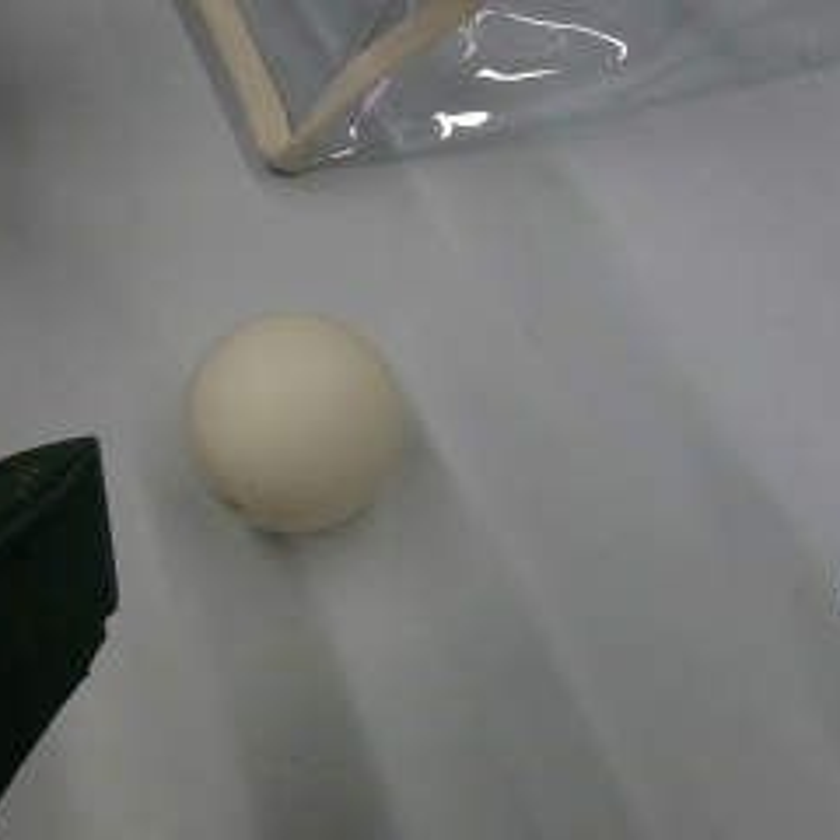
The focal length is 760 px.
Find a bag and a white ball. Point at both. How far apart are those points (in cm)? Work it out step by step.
Bag: at (372, 78), depth ≈ 18.0 cm
White ball: at (295, 414), depth ≈ 12.2 cm
Offset across the image ≈ 8.0 cm
Depth offset = 18.0 - 12.2 = 5.8 cm
Distance = √(offset across the image² + depth offset²) = √(8.0² + 5.8²) = 9.9 cm
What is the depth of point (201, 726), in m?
0.131
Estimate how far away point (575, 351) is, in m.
0.175
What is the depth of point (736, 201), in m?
0.203
